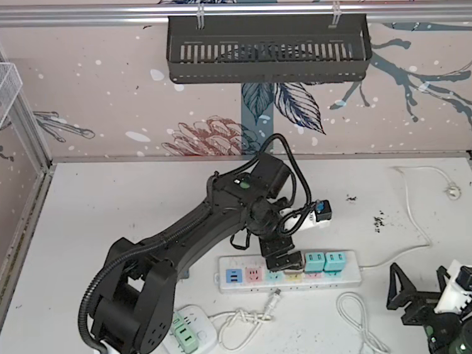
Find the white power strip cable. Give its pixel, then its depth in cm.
(403, 229), 108.3 cm
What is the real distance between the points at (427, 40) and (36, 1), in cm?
84.4
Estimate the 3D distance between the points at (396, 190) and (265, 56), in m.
0.47
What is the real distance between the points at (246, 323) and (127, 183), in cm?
50.6
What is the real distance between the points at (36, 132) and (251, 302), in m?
0.73
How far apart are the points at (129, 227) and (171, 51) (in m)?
0.42
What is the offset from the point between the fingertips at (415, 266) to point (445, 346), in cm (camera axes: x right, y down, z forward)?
0.0, 10.4, -12.0
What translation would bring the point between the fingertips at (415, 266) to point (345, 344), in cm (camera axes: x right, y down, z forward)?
-10.6, 16.7, 8.3
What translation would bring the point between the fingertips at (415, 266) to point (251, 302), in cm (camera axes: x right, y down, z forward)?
-29.3, 9.5, 13.8
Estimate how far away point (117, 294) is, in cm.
57.1
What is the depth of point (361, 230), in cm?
108.4
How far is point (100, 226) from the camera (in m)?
1.10
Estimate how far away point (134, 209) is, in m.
1.14
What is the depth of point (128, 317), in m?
0.56
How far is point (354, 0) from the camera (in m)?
0.96
